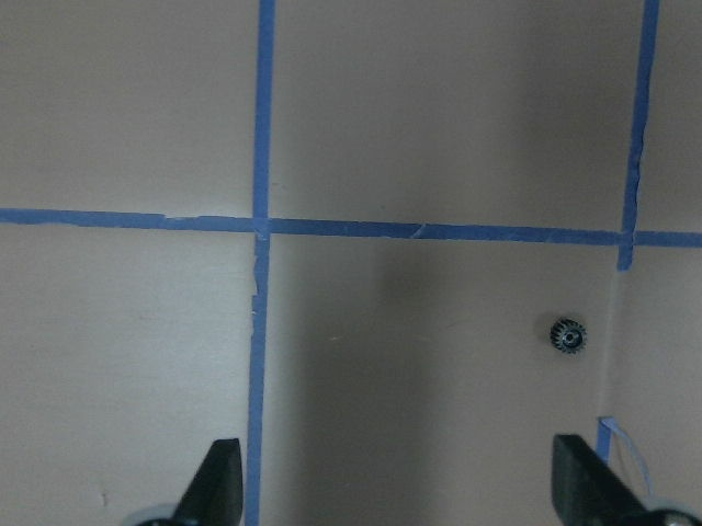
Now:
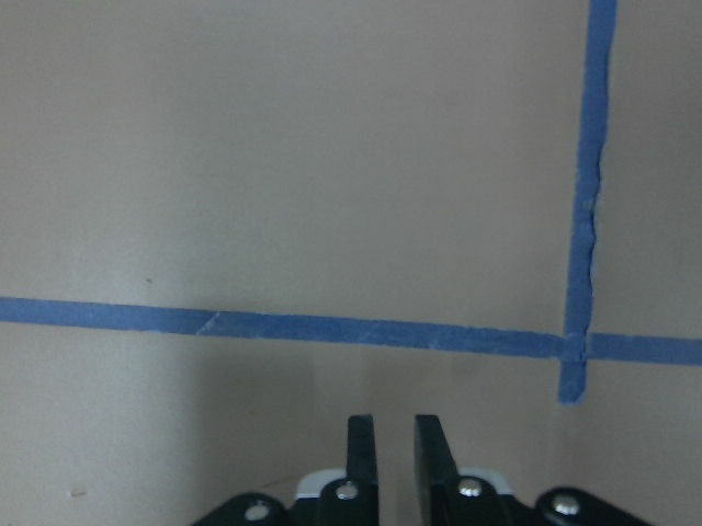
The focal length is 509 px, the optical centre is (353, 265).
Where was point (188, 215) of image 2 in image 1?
[406, 167]
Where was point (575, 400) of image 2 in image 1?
[626, 268]
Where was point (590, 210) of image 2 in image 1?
[637, 162]
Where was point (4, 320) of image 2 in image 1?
[292, 233]
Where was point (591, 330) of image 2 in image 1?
[636, 229]
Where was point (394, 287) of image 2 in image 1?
[527, 207]
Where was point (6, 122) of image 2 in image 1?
[293, 111]
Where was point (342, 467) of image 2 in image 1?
[495, 312]
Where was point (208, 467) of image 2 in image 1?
[417, 316]
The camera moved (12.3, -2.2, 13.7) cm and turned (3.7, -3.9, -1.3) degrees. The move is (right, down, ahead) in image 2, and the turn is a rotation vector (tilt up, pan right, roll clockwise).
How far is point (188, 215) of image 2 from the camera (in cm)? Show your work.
In image 1: (406, 167)
Lens distortion: small
With the camera's turn undone = (406, 167) rotated by (-3.7, 3.9, 1.3) degrees = (442, 202)
Shift in x = 442 − 188 = 254 px
Pixels from centre = 442 − 353 = 89 px
Depth = (focal length × move right − pixels from centre × move ahead) ÷ shift = (509 × 12.3 − 89 × 13.7) ÷ 254 = (6260.7 − 1219.3) ÷ 254 = 5041.4 ÷ 254 = 19.8 cm
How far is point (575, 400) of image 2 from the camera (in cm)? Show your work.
In image 1: (626, 268)
Lens distortion: small
With the camera's turn undone = (626, 268) rotated by (-3.7, 3.9, 1.3) degrees = (673, 309)
Shift in x = 673 − 575 = 98 px
Pixels from centre = 673 − 353 = 320 px
Depth = (focal length × move right − pixels from centre × move ahead) ÷ shift = (509 × 12.3 − 320 × 13.7) ÷ 98 = (6260.7 − 4384) ÷ 98 = 1876.7 ÷ 98 = 19.2 cm
